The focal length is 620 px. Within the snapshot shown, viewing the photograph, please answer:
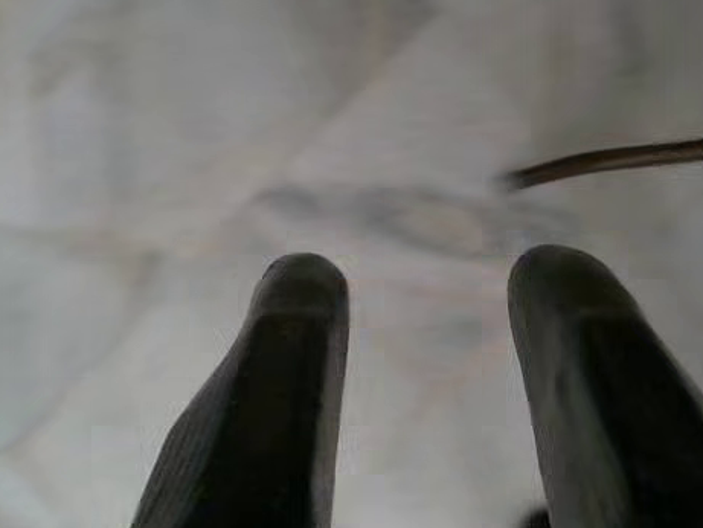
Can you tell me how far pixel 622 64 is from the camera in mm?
758

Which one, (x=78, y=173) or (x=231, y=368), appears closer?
(x=231, y=368)

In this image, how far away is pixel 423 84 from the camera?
774mm

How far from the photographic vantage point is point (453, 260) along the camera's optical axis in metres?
0.678

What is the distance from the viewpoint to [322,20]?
80.1 cm

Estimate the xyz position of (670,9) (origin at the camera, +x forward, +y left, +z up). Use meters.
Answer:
(0.764, -0.408, 0.326)

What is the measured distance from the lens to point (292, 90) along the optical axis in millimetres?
789

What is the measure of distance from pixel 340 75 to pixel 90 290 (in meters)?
0.407

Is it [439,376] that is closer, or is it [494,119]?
[439,376]

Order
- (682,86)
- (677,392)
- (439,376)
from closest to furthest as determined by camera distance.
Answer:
(677,392) → (439,376) → (682,86)

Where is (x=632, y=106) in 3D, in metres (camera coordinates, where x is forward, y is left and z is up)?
(0.747, -0.348, 0.197)

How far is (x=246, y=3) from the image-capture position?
817 millimetres

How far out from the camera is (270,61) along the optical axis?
79.9 centimetres

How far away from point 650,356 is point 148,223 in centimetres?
76.7

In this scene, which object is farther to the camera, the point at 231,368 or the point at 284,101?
the point at 284,101

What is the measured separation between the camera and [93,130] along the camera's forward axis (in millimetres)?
812

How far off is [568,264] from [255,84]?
759 mm

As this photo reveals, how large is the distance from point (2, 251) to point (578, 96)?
748 mm

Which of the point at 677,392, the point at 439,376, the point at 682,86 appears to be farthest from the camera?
the point at 682,86

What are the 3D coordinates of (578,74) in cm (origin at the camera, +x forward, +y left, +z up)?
(76.2, -28.6, 24.0)

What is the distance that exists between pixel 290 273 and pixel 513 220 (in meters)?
0.639

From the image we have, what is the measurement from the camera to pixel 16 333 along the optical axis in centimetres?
77.8

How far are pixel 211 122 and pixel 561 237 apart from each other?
1.485 feet
